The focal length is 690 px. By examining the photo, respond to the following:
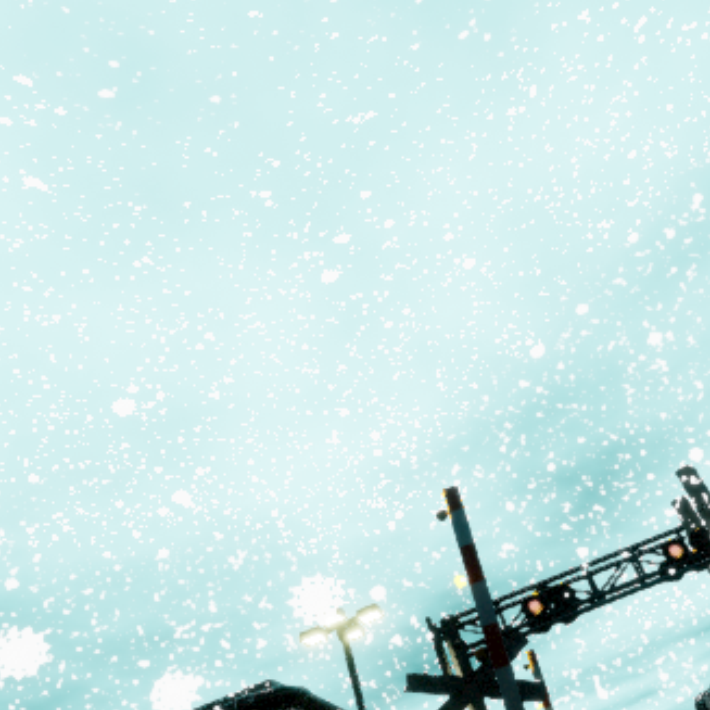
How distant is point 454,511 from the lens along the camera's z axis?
10632 millimetres

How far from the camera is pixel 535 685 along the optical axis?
884 centimetres

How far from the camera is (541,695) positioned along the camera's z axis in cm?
873

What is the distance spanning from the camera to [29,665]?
177 centimetres

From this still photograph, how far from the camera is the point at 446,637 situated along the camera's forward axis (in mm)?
18839
